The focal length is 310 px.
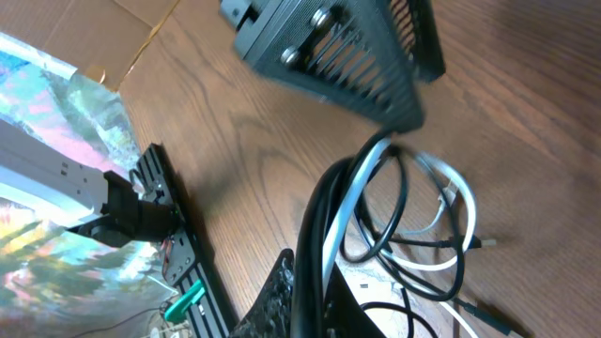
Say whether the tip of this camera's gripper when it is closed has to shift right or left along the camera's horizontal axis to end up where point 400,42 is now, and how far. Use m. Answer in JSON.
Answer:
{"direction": "right", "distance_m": 0.040}

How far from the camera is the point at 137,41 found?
32.70 inches

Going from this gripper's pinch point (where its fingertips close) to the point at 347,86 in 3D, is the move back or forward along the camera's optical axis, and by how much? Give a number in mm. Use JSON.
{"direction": "forward", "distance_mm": 36}

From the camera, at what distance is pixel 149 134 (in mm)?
681

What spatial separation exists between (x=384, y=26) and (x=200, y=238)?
45.5 centimetres

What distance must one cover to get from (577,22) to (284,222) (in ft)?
1.229

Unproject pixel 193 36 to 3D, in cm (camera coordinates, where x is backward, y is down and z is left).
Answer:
(-70.0, -30.3, 24.0)

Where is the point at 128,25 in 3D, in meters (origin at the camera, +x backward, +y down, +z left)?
(-0.801, -0.376, 0.450)

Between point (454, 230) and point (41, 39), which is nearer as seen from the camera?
point (454, 230)

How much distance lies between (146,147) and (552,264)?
69.8cm

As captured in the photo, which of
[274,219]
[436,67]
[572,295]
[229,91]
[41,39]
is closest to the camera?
[436,67]

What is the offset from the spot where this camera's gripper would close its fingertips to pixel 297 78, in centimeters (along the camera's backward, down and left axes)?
(-4.0, -7.4, 0.0)

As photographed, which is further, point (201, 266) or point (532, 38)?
point (201, 266)

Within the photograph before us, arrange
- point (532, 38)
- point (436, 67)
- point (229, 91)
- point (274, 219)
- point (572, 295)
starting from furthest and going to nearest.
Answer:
point (229, 91) > point (274, 219) > point (532, 38) > point (572, 295) > point (436, 67)

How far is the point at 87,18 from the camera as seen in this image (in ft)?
2.476

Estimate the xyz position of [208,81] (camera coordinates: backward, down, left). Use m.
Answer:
(-0.612, -0.174, 0.181)

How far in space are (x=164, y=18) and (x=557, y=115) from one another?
0.882 metres

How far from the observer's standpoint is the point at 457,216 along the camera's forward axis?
0.296 metres

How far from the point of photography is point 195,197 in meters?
0.527

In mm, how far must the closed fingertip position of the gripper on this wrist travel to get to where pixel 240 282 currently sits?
357

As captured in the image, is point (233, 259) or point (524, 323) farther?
point (233, 259)

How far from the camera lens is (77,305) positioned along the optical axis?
1.027 meters

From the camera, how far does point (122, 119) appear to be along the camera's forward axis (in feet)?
3.067

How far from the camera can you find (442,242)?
0.292m

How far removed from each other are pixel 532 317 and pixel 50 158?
0.493m

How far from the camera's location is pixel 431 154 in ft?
1.071

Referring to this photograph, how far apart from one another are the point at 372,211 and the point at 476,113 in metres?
0.150
